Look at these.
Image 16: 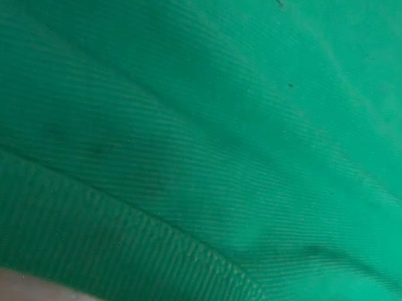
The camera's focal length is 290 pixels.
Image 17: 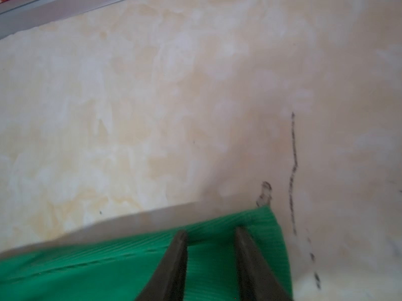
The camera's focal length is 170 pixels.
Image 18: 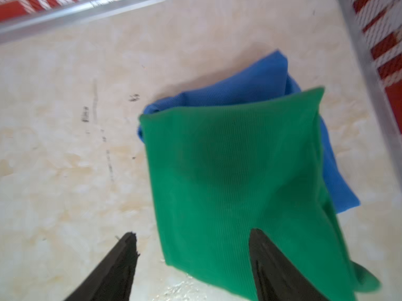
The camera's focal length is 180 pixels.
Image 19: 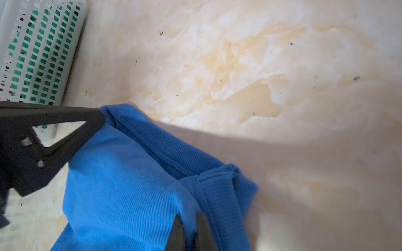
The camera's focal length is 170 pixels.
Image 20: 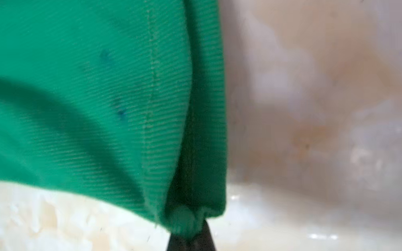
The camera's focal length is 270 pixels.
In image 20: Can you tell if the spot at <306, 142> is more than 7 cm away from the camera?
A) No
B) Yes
B)
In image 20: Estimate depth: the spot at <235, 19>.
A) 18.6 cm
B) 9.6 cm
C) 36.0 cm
B)
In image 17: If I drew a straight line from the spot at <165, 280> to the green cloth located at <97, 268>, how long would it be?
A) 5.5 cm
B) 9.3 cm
B)
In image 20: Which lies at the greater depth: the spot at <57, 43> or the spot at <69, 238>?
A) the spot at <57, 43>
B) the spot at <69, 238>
B)
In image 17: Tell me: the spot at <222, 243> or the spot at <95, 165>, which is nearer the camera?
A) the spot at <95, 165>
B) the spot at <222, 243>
B)
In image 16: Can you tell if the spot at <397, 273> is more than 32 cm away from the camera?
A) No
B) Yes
A)
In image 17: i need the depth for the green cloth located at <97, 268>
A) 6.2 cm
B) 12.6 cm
B)
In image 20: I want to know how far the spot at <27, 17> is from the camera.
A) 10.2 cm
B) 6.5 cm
A)
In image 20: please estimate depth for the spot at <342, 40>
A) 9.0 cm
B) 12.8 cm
A)
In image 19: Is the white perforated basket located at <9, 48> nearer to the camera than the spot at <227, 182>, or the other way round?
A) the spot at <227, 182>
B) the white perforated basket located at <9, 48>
A)
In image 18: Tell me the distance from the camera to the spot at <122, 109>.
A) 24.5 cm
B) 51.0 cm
A)
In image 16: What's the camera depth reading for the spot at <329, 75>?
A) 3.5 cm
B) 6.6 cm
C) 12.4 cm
C)
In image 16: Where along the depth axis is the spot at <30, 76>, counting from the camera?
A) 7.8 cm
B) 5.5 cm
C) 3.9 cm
A)
